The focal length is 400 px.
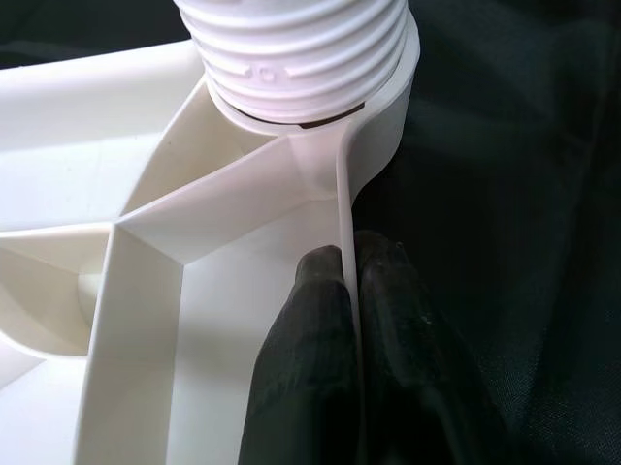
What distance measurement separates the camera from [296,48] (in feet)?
0.28

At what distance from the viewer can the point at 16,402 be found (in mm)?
143

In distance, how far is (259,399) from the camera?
5.9 centimetres

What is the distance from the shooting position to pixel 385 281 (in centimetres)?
7.0

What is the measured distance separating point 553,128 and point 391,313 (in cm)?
13.0

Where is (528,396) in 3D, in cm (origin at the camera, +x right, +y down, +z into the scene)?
(6.4, 5.0, 11.7)

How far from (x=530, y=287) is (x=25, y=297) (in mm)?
176

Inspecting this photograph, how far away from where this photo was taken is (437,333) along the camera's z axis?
6.0 centimetres

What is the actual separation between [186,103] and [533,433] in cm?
15.2

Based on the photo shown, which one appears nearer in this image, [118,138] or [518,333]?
[518,333]

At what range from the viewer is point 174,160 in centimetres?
14.2

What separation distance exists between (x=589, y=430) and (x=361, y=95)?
0.374ft

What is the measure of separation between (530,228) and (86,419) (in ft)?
0.48

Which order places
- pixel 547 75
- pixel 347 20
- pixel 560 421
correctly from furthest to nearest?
pixel 547 75
pixel 560 421
pixel 347 20

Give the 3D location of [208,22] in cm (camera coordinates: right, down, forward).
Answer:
(-2.2, -4.4, 8.3)

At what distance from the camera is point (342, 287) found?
71mm

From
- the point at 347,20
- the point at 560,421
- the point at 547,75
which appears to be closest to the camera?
the point at 347,20

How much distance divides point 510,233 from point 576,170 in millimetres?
37

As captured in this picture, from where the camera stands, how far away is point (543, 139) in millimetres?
151

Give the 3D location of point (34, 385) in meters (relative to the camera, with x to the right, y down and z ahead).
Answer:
(-0.102, 0.056, 0.144)

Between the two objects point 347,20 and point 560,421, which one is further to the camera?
point 560,421

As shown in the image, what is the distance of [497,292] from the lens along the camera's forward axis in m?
0.13

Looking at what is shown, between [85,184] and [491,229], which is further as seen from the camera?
[85,184]
